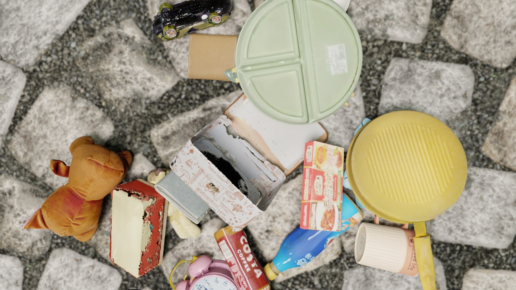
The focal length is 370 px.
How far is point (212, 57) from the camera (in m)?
0.68
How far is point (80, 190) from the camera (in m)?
0.62
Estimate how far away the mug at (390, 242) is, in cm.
70.2
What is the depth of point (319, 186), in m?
0.64
